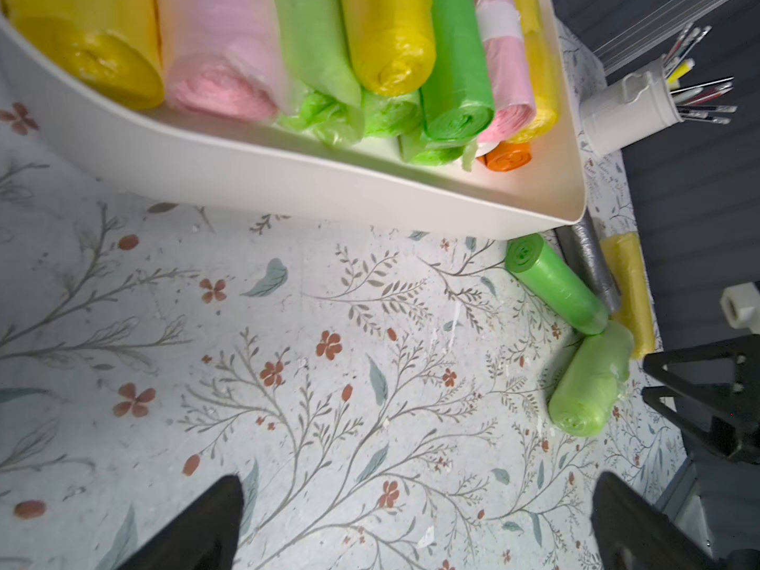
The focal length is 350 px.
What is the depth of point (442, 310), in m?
0.28
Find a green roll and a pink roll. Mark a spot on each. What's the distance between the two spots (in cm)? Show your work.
Green roll: at (536, 264), depth ≈ 32.4 cm
Pink roll: at (224, 69), depth ≈ 15.2 cm
Offset across the image ≈ 20.4 cm
Depth offset = 32.4 - 15.2 = 17.2 cm
Straight-line distance = sqrt(offset across the image^2 + depth offset^2) = sqrt(20.4^2 + 17.2^2) = 26.7 cm
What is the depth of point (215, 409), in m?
0.17
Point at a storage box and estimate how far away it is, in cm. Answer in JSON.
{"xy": [167, 154], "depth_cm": 11.8}
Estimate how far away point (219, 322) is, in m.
0.17
